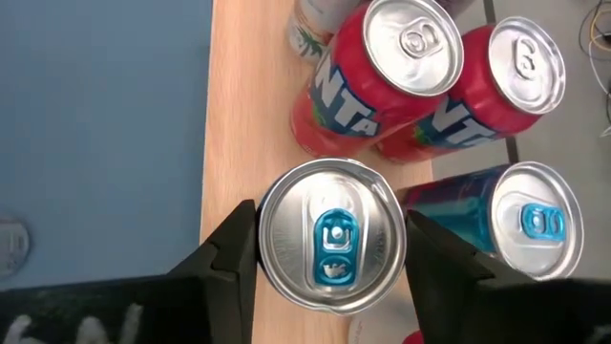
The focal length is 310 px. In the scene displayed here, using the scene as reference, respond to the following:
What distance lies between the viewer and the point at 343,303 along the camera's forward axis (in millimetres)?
96

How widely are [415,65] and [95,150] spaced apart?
333mm

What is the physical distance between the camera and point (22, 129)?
30.9 centimetres

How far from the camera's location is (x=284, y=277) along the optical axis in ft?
0.311

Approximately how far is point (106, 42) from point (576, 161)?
85.32 inches

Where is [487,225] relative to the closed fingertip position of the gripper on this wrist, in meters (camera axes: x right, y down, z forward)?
(0.063, 0.003, 0.018)

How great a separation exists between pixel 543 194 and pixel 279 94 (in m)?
0.185

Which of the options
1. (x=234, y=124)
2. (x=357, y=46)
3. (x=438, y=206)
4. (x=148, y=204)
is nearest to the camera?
(x=357, y=46)

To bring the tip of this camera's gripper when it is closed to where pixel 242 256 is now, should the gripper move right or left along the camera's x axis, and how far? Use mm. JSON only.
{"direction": "left", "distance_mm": 26}

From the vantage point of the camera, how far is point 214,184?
21.9 centimetres

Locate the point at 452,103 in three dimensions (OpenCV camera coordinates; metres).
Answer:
(0.078, -0.038, 0.168)

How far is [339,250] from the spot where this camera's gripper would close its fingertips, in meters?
0.014

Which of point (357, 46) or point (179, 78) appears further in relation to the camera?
point (179, 78)

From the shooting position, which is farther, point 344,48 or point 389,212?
point 344,48

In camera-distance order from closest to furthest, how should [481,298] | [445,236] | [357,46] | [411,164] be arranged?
1. [481,298]
2. [445,236]
3. [357,46]
4. [411,164]

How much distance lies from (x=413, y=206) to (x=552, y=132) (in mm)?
1988

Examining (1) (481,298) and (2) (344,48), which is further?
(2) (344,48)

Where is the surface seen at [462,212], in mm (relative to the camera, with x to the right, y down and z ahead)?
(70, 18, 141)

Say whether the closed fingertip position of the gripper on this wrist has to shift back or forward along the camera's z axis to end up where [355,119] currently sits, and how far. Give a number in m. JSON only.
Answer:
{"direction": "forward", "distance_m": 0.051}

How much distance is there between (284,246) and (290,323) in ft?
0.446

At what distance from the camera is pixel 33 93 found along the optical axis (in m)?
0.320

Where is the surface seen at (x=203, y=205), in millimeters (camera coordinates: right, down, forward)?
(-73, 23, 215)

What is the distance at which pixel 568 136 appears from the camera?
1715mm

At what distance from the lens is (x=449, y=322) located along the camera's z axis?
7.6cm

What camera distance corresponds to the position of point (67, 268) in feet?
0.958

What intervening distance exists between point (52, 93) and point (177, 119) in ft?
0.413

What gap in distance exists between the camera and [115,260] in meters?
0.306
